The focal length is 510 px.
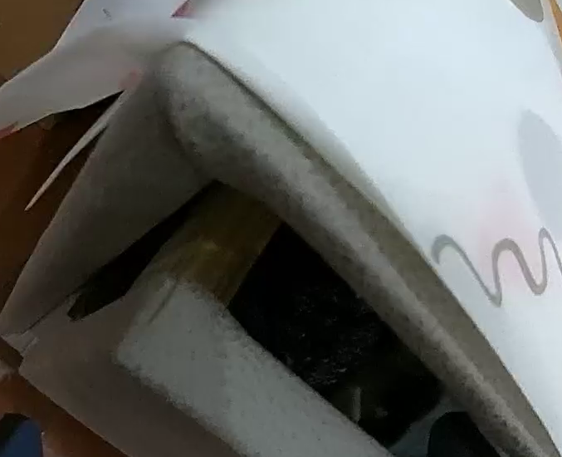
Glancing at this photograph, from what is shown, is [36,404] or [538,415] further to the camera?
[36,404]

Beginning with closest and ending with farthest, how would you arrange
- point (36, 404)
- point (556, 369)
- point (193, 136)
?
point (193, 136) < point (556, 369) < point (36, 404)

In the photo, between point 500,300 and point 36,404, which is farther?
point 36,404

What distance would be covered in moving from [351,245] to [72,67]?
59mm

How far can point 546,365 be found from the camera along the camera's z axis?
8.4 centimetres

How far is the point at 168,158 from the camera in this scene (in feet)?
0.253

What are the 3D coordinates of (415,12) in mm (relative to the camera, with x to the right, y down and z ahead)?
(26, -41, 88)

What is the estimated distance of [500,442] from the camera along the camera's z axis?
8.4cm

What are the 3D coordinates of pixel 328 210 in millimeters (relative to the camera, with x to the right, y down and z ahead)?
(6, -2, 67)

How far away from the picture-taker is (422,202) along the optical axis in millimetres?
72

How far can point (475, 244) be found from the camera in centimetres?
7.8

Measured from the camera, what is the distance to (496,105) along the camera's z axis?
96 mm

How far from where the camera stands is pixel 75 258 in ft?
0.444

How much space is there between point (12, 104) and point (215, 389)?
87 millimetres

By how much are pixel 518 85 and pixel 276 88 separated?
7.3 cm

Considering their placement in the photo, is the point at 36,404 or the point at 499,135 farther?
the point at 36,404

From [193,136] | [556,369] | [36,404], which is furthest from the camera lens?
[36,404]

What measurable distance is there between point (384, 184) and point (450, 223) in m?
0.014

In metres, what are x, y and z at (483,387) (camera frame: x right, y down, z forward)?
(0.034, 0.026, 0.077)

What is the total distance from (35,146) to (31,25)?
0.149 metres

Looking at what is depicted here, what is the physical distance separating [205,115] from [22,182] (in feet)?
1.542

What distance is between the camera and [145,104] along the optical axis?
0.065 meters

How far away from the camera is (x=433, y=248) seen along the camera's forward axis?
0.071 meters
